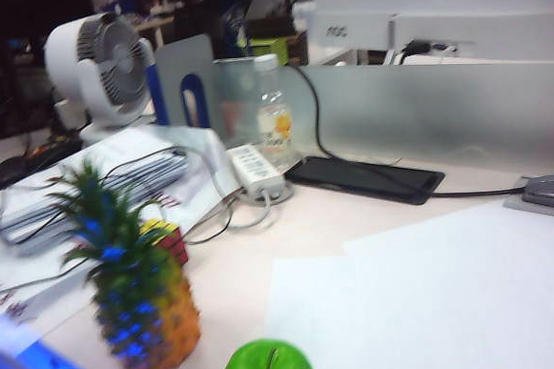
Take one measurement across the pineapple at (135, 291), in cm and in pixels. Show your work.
True span: about 20.9 cm
Opposite edges: (82, 169), (169, 368)
Span in the image = sqrt((169 - 82)^2 + (368 - 169)^2) = 217 px
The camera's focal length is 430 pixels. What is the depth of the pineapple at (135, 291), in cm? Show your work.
Depth = focal length * true span / span in the image = 430 * 20.9 / 217 = 41.4 cm
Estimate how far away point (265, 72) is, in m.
0.760
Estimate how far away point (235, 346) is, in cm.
46.3
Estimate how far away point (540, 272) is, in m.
0.483
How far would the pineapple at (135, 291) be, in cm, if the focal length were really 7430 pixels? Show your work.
Depth = focal length * true span / span in the image = 7430 * 20.9 / 217 = 715.6 cm
